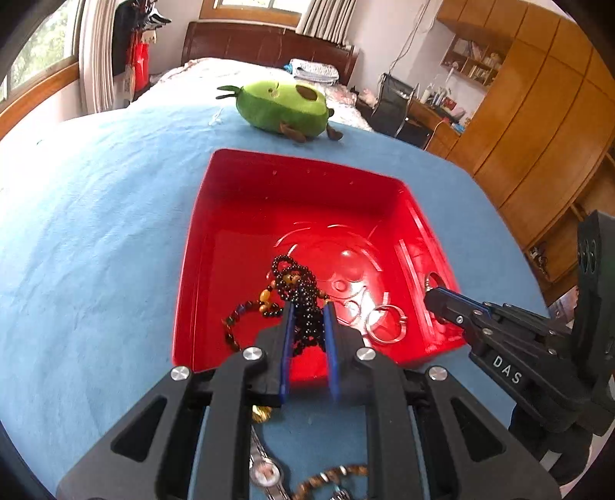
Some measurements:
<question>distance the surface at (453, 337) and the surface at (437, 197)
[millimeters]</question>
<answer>345 millimeters</answer>
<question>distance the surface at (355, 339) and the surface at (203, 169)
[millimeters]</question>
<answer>297 millimeters</answer>
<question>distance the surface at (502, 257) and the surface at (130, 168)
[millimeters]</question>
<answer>727 millimeters</answer>
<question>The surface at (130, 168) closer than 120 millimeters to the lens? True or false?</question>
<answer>false</answer>
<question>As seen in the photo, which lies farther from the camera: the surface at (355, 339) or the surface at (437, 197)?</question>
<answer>the surface at (437, 197)</answer>
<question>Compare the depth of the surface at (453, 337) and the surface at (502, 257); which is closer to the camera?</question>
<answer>the surface at (453, 337)</answer>
